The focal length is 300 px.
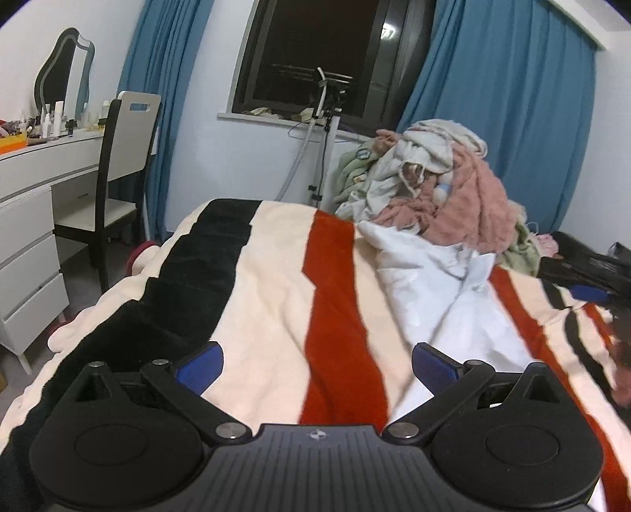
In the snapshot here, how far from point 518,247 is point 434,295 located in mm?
1162

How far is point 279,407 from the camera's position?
0.22m

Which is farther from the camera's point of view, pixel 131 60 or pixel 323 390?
pixel 131 60

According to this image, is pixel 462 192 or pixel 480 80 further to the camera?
pixel 480 80

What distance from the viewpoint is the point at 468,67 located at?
1.21 metres

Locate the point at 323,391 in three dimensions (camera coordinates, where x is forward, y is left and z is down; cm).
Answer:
(24.4, -0.5, 10.3)

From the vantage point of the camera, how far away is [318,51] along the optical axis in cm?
138.9

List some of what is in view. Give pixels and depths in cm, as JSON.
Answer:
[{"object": "striped blanket", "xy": [276, 284], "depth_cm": 36.5}, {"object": "white shirt", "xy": [446, 292], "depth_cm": 43.2}]

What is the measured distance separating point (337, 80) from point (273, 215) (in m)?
1.42

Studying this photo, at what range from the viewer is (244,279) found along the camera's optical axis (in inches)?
13.88

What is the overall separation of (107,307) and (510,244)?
1516 mm

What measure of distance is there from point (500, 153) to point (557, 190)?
1.967 ft

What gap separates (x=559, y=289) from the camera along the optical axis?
615 mm

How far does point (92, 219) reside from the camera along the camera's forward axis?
37.57 inches

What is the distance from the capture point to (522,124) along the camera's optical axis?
132.8cm

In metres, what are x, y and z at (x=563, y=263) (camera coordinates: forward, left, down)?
(1.054, -1.193, -0.054)

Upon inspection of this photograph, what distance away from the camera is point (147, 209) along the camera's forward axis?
151.9cm

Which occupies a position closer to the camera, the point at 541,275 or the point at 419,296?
the point at 419,296
